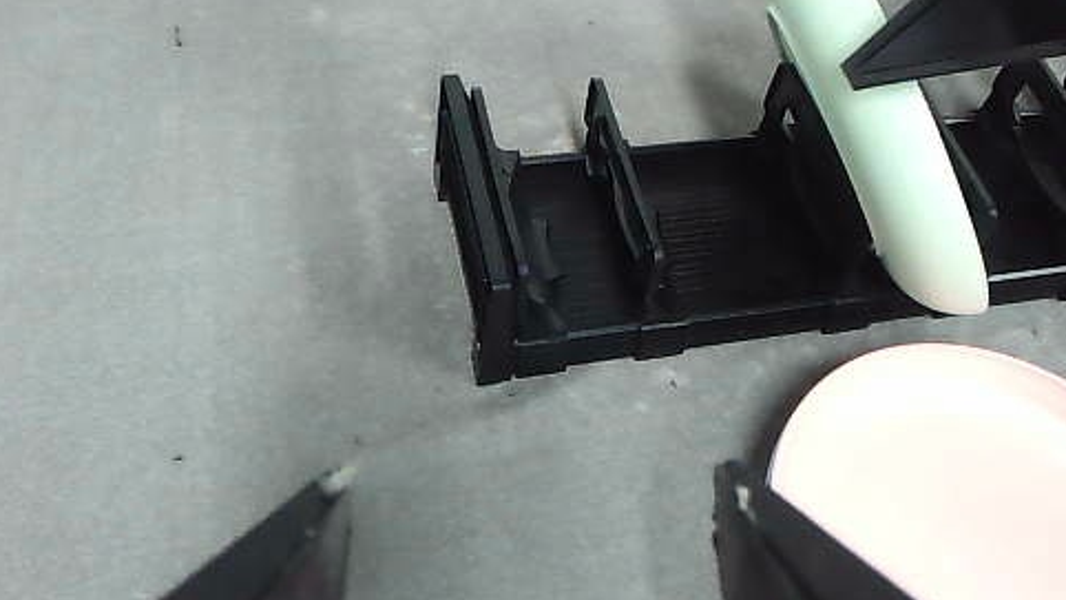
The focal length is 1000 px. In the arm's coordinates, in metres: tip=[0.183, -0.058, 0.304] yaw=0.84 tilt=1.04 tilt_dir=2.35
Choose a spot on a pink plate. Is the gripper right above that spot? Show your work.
Pink plate: at (1005, 545)
Spot straight below the gripper: below the image
Error right in the image ≈ 0.230 m
Error up in the image ≈ 0.120 m
Image right, in the arm's axes = (cos(yaw), sin(yaw)) = (cos(0.84), sin(0.84)) = (0.667, 0.745)
Image up, in the arm's axes = (-sin(yaw), cos(yaw)) = (-0.745, 0.667)
Move = error right × image right + error up × image up = 0.230 × (0.667, 0.745) + 0.120 × (-0.745, 0.667) = (0.064, 0.251) m
Target = tip + move = (0.183, -0.058) + (0.064, 0.251) = (0.247, 0.193) m
Length of the move = √(0.064² + 0.251²) = 0.259 m
Lined up (within 0.02 m)? 0.259 ≥ 0.02, so no
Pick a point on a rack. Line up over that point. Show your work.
Rack: at (695, 244)
Spot straight below the gripper: below the image
Error right in the image ≈ 0.107 m
Error up in the image ≈ 0.265 m
Image right, in the arm's axes = (cos(yaw), sin(yaw)) = (cos(0.84), sin(0.84)) = (0.667, 0.745)
Image up, in the arm's axes = (-sin(yaw), cos(yaw)) = (-0.745, 0.667)
Move = error right × image right + error up × image up = 0.107 × (0.667, 0.745) + 0.265 × (-0.745, 0.667) = (-0.126, 0.256) m
Target = tip + move = (0.183, -0.058) + (-0.126, 0.256) = (0.057, 0.198) m
Length of the move = √((-0.126)² + 0.256²) = 0.285 m
Lined up before the move (within 0.02 m)? 0.285 ≥ 0.02, so no
